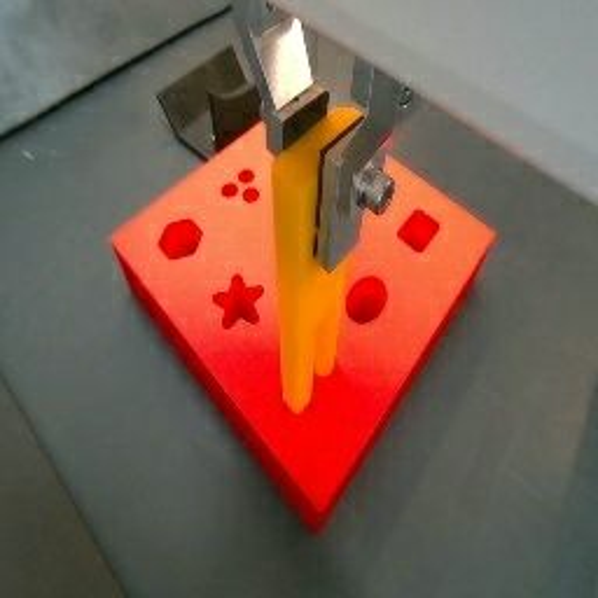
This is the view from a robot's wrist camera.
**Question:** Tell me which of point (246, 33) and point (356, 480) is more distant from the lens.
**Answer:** point (356, 480)

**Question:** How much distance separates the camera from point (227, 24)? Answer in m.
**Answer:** 0.58

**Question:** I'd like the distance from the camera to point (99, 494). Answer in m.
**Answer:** 0.26

